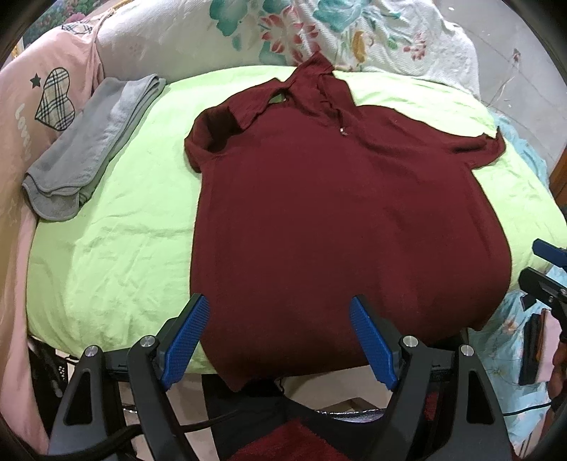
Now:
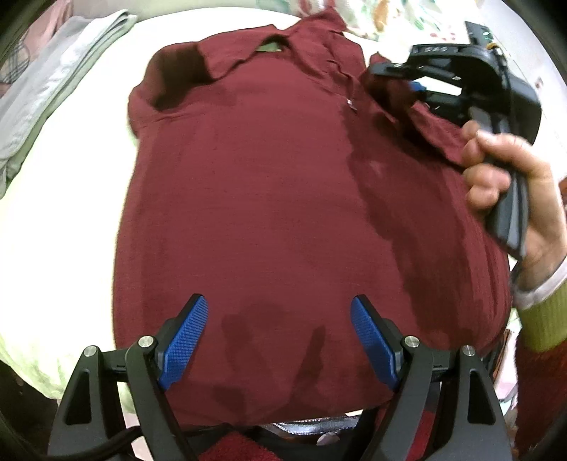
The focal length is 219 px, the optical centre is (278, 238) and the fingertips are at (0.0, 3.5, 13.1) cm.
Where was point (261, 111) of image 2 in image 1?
[280, 148]
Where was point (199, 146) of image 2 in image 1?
[244, 174]
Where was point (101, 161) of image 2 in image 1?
[171, 191]
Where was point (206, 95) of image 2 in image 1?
[241, 140]
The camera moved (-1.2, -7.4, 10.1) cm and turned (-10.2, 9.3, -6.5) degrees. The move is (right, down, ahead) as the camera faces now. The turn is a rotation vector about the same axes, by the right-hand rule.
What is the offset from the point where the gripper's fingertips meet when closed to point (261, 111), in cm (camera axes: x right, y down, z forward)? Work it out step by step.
Match in image 1: (280, 148)
Lens distortion: too large to triangulate
Depth ~ 22.2 cm
Right of the camera ~ -2.1 cm
Down from the camera ~ -14.6 cm
From the fingertips = (right, down, depth) - fingertips = (-2.1, -14.6, 22.2) - (0.0, 3.5, 13.1) = (-2.1, -18.1, 9.1) cm
If I closed now, would that point be between the fingertips? no
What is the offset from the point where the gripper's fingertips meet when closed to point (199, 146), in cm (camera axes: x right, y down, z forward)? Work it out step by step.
Match in image 1: (244, 174)
Lens distortion: too large to triangulate
Depth ~ 18.7 cm
Right of the camera ~ -7.6 cm
Down from the camera ~ -8.8 cm
From the fingertips = (right, down, depth) - fingertips = (-7.6, -8.8, 18.7) - (0.0, 3.5, 13.1) = (-7.6, -12.3, 5.6) cm
If I closed now, would that point be between the fingertips? no
